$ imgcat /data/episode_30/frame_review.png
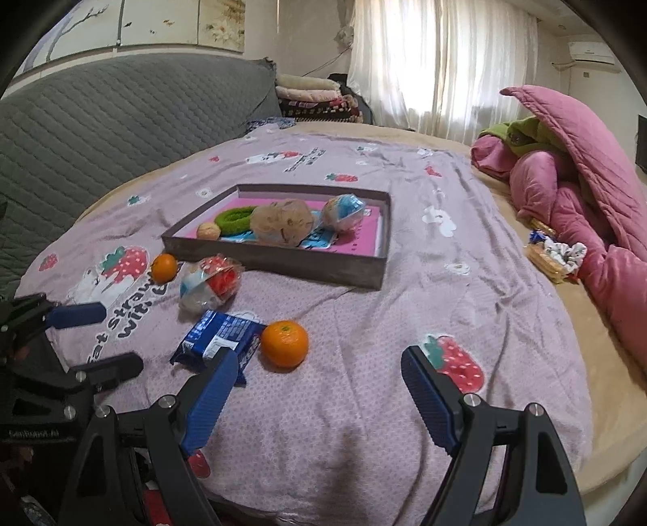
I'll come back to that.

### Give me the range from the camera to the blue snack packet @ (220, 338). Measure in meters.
~0.188m

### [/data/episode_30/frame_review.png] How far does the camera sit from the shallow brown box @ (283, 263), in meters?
~0.268m

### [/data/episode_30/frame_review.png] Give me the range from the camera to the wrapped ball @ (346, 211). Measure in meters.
~0.297m

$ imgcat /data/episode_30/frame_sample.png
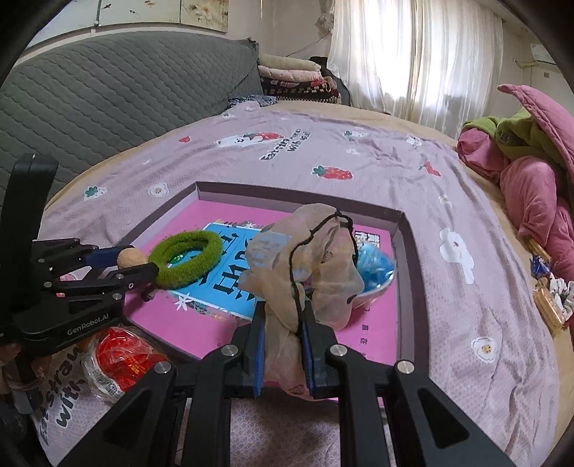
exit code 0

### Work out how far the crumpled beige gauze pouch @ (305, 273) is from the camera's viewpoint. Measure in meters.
~0.111m

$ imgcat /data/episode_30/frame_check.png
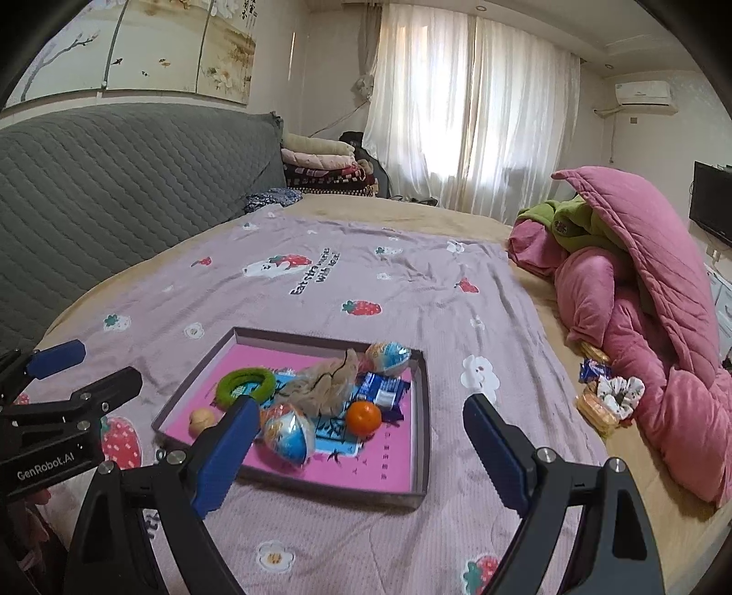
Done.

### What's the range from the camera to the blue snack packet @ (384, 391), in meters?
~0.333m

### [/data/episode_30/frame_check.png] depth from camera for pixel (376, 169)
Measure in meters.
~2.321m

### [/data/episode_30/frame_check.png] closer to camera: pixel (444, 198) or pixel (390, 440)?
pixel (390, 440)

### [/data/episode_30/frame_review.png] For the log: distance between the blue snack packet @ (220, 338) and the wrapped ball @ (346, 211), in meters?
~0.207m

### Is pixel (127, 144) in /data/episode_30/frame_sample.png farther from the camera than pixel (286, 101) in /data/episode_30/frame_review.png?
no

